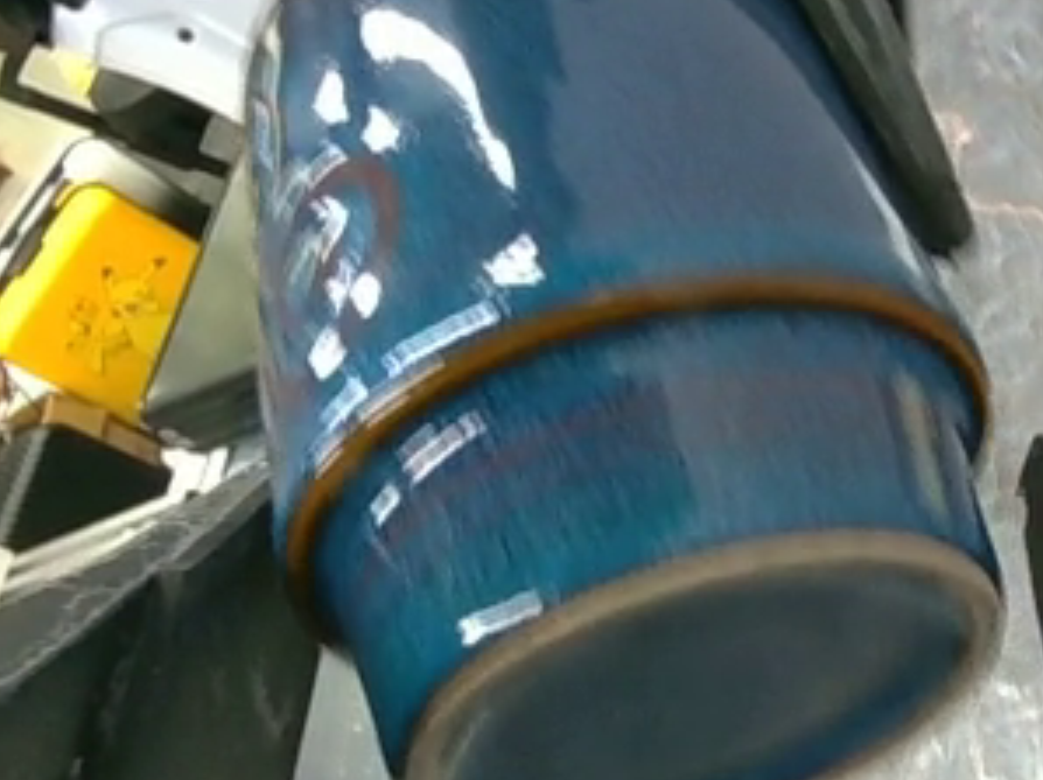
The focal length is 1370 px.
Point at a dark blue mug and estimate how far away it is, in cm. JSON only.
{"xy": [624, 386], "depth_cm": 9.7}
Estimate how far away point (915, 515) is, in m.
0.099
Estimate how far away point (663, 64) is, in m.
0.116
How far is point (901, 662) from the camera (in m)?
0.111
